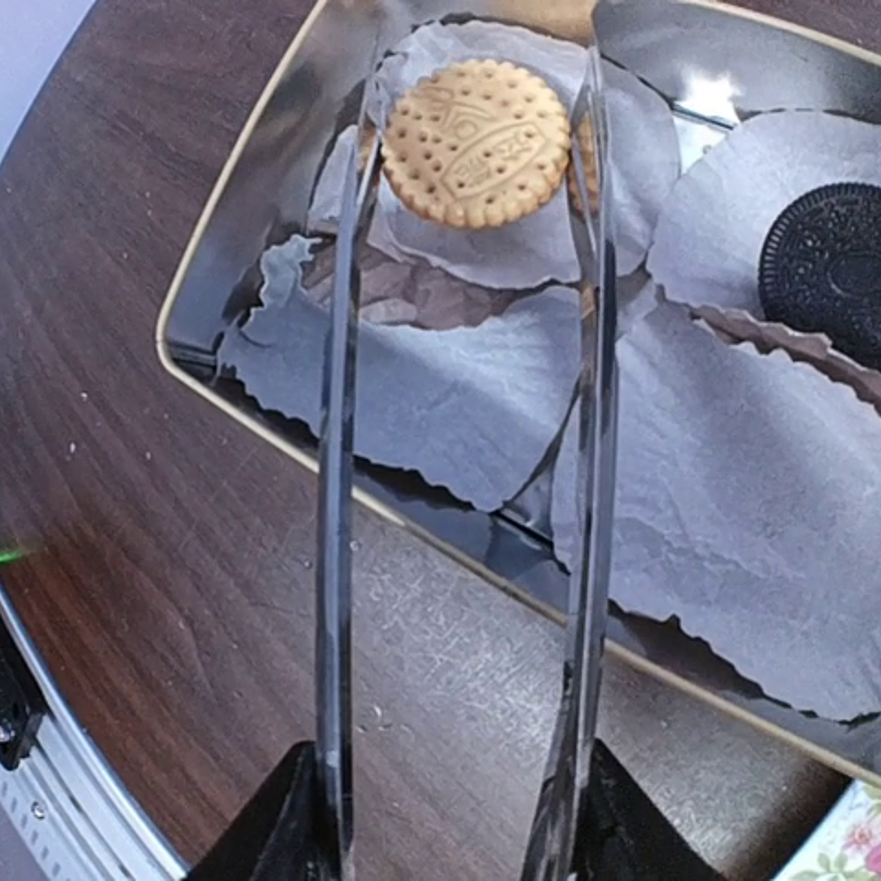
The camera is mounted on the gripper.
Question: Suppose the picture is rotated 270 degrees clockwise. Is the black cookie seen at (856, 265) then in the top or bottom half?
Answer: Top

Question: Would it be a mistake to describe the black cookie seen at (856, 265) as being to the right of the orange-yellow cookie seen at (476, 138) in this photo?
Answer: No

